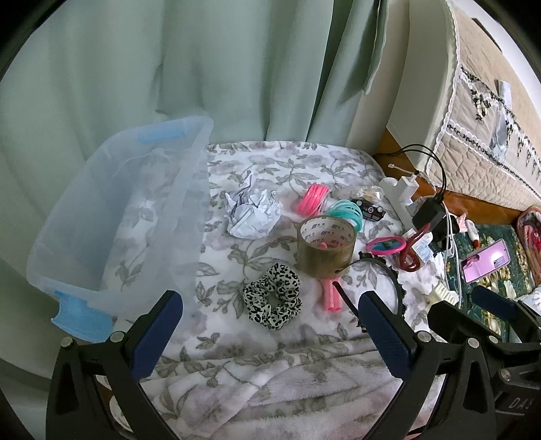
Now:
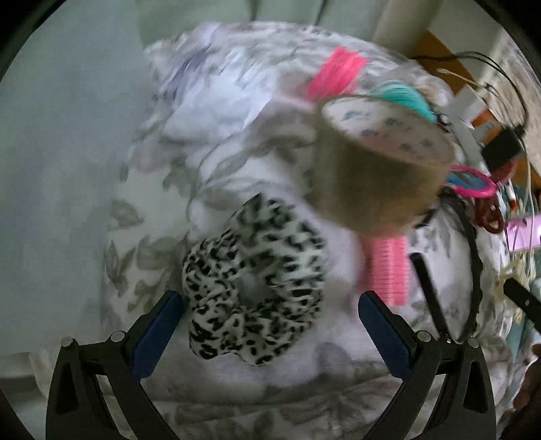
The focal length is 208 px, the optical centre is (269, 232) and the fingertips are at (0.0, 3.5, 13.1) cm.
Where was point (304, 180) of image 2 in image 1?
[293, 258]
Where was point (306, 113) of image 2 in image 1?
[296, 221]
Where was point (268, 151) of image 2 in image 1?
[277, 244]
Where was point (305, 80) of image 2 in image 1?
[297, 198]
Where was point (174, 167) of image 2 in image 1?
[232, 249]
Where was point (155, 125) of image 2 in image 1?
[217, 223]
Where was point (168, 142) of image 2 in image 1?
[228, 236]
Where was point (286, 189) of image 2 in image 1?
[286, 262]
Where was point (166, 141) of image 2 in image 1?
[227, 236]
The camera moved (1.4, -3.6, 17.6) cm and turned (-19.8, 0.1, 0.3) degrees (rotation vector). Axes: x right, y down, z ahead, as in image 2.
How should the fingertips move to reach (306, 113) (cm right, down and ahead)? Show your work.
Same point in image 1: (296, 221)
Lens distortion: too large to triangulate
Depth by eye ≈ 16.0 cm
Right of the camera ≈ 3.3 cm
Down from the camera ≈ -10.5 cm
Offset = (right, down, depth) − fingertips = (3.3, -10.5, 16.0) − (0.0, 3.5, 13.1) = (3.3, -14.0, 2.9) cm
Is that point where the fingertips would close? no
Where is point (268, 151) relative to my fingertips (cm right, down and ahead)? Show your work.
Same point in image 1: (277, 244)
Lens distortion: too large to triangulate
Depth by eye ≈ 14.5 cm
Right of the camera ≈ 0.0 cm
Down from the camera ≈ -6.0 cm
Offset = (right, down, depth) − fingertips = (0.0, -6.0, 14.5) − (0.0, 3.5, 13.1) = (0.0, -9.5, 1.4) cm
Is that point where the fingertips would close? no
